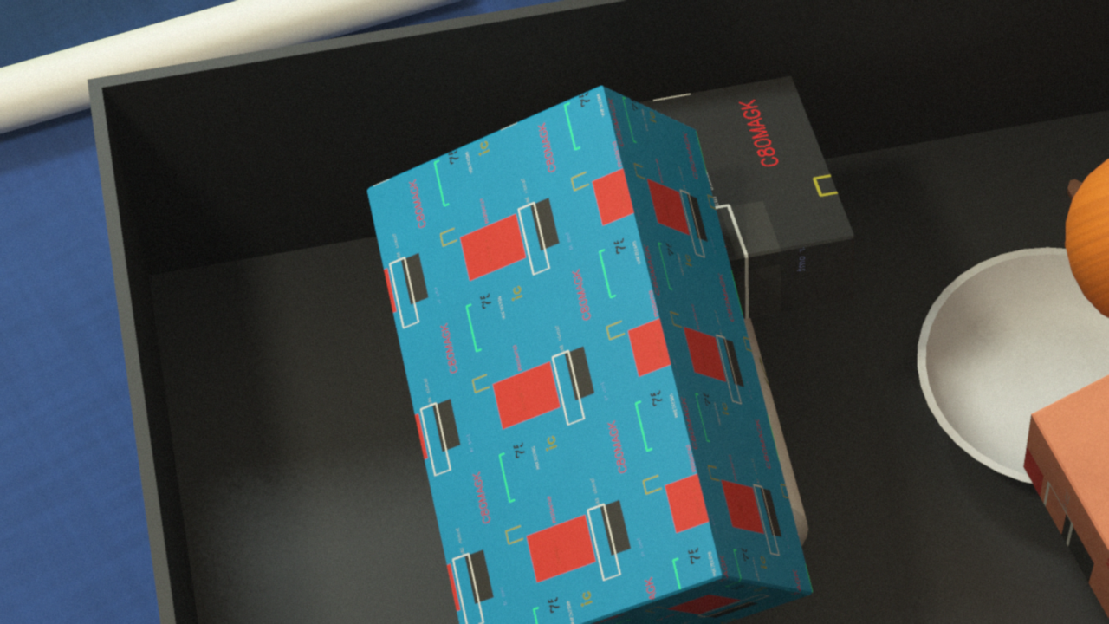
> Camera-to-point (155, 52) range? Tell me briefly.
It's 1124mm away.
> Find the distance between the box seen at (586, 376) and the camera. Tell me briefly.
899mm, roughly.
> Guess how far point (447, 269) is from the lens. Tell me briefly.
It's roughly 932mm from the lens.
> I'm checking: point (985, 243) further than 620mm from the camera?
yes
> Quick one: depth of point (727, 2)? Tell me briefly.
About 1022mm.
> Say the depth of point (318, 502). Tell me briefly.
It's roughly 1037mm from the lens.
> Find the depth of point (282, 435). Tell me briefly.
I'd say 1053mm.
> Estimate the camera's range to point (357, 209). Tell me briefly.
It's about 1083mm away.
